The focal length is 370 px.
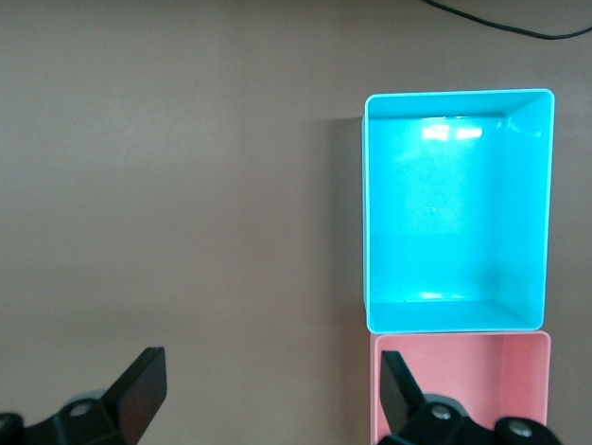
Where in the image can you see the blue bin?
(369, 205)

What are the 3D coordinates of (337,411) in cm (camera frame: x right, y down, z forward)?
(7.0, 32.0, 61.4)

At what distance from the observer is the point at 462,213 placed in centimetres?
57.0

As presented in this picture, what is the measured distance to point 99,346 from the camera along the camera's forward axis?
62.2 cm

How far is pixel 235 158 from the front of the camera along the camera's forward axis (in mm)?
580

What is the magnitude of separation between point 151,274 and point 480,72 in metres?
0.608

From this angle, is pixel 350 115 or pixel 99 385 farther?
pixel 99 385

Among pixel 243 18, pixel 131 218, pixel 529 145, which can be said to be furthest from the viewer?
pixel 131 218

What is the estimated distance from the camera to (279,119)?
1.873 feet

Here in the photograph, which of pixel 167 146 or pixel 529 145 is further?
pixel 167 146

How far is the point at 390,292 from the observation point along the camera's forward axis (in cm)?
58.9

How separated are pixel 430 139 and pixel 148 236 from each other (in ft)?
1.561

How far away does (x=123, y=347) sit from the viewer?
620 mm

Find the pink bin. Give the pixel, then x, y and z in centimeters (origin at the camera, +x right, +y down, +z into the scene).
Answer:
(496, 365), at (32.9, 23.6, 59.1)

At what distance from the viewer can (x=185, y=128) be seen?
57.9 centimetres

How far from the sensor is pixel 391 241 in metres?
0.580

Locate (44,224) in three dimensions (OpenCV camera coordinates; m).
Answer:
(-0.416, 0.004, 0.606)

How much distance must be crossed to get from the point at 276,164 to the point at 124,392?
1.589ft

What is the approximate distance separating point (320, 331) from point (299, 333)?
0.034 meters
